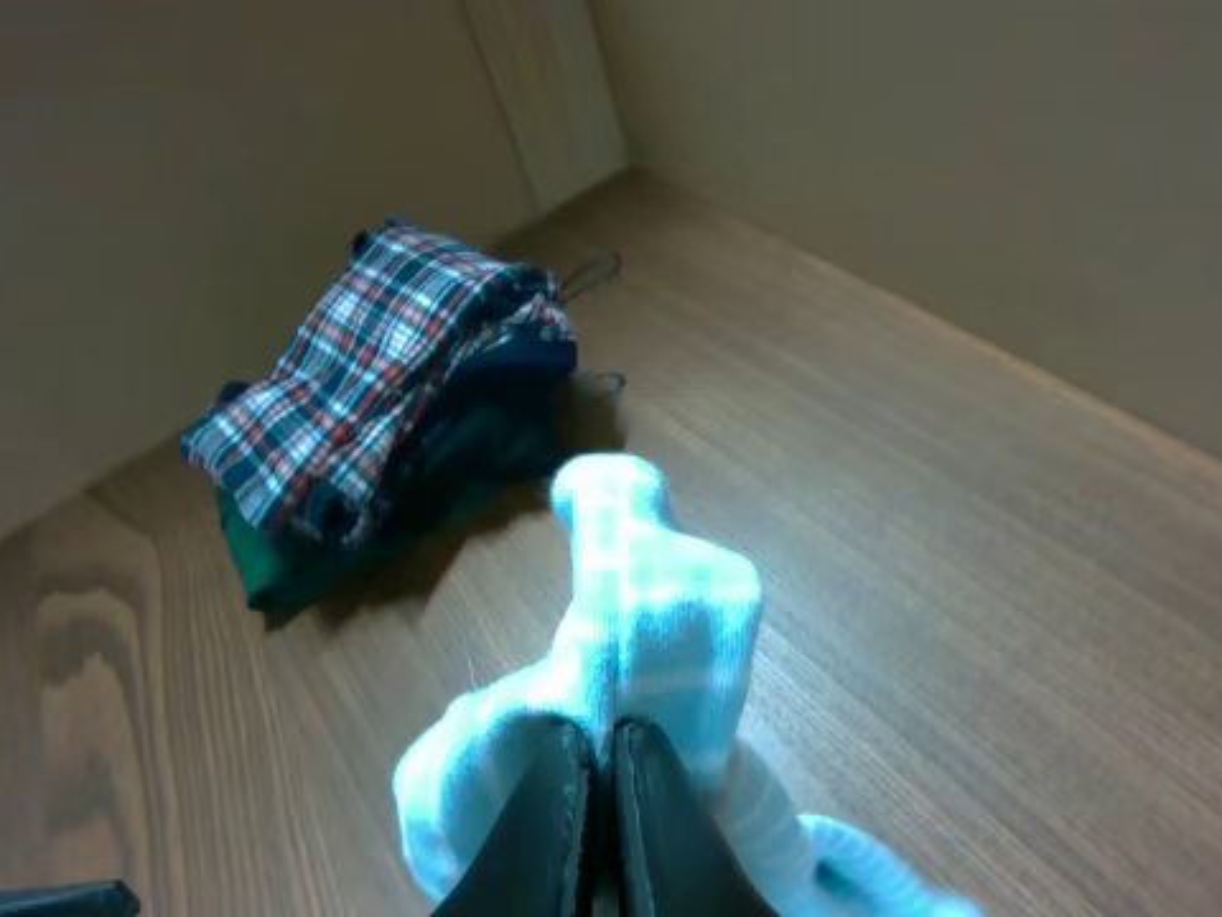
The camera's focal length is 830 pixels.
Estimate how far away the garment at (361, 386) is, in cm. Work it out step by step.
Real size ≈ 22.2 cm
Opposite edges: (233, 492), (508, 266)
Apparent size = √((508 - 233)² + (492 - 266)²) = 356 px
Depth = focal length × real size / apparent size = 830 × 22.2 / 356 = 51.8 cm
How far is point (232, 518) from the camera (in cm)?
57.7
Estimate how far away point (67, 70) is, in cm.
56.7
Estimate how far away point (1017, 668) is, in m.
0.40
